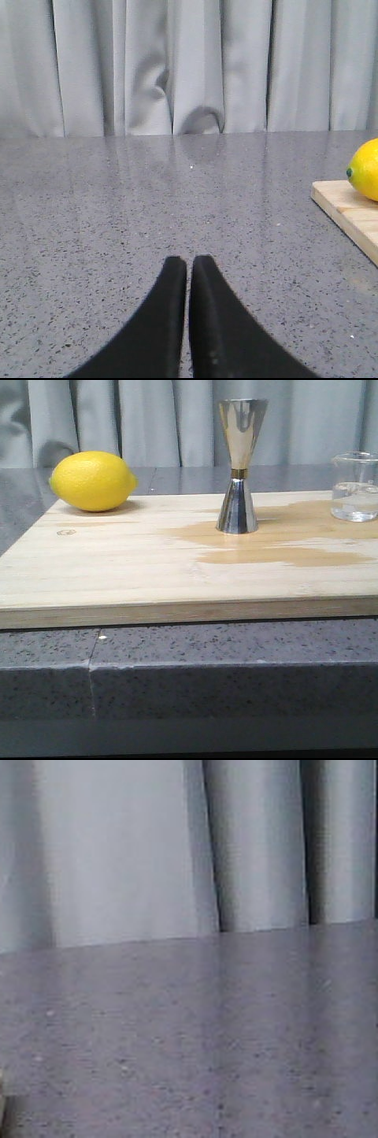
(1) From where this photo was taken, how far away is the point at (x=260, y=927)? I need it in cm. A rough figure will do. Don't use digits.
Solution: seventy-six centimetres
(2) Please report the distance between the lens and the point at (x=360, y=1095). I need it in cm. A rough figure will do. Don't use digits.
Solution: forty-three centimetres
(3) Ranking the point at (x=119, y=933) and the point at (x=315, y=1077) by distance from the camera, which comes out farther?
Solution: the point at (x=119, y=933)
